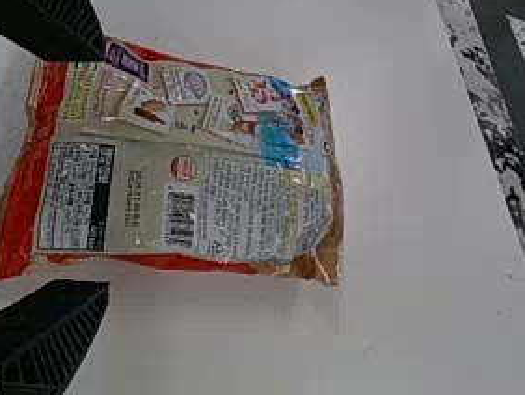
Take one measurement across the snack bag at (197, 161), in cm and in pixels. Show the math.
True size ≈ 19.6 cm
Edges: (19, 158), (335, 164)
Size in pixels = √((335 − 19)² + (164 − 158)²) = 316 px
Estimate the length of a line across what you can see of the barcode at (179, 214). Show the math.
True size ≈ 3.0 cm
Edges: (179, 192), (179, 246)
Size in pixels = 246 − 192 = 54 px
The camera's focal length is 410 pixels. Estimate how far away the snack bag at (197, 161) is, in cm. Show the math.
Depth = focal length × true size ÷ size in pixels = 410 × 19.6 ÷ 316 = 25.4 cm
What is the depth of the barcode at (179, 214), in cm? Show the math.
Depth = focal length × true size ÷ size in pixels = 410 × 3.0 ÷ 54 = 22.8 cm
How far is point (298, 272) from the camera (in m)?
0.27
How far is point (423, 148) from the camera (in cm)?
41.6
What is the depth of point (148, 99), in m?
0.25
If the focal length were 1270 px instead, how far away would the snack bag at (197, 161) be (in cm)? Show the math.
Depth = focal length × true size ÷ size in pixels = 1270 × 19.6 ÷ 316 = 78.8 cm
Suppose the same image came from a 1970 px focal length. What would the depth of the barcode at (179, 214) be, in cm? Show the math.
Depth = focal length × true size ÷ size in pixels = 1970 × 3.0 ÷ 54 = 109.4 cm
